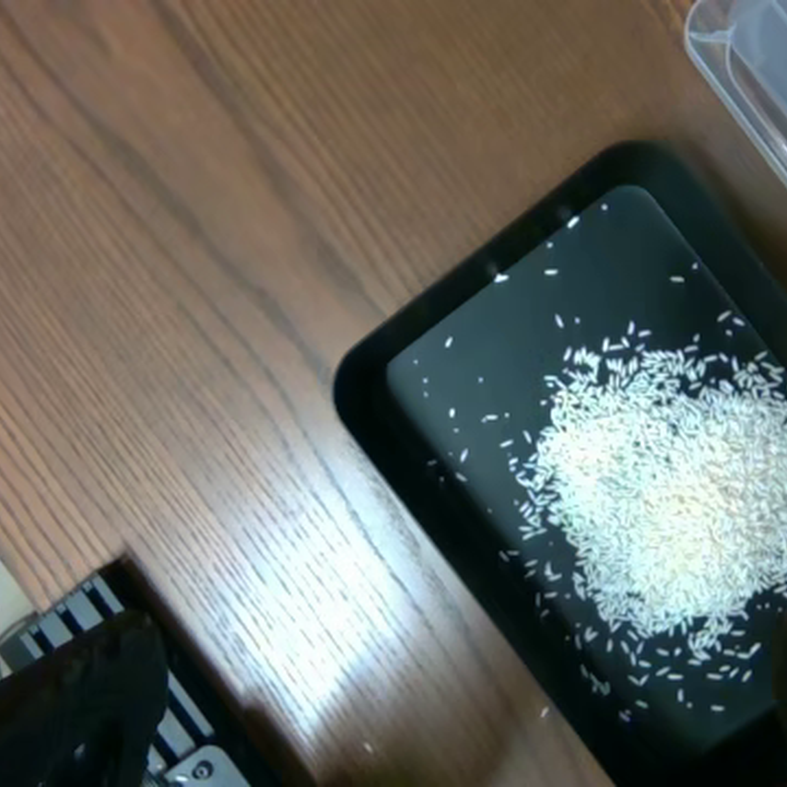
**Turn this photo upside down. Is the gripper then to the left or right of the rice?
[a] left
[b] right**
b

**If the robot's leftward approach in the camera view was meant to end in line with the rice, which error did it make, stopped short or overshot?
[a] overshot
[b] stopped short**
a

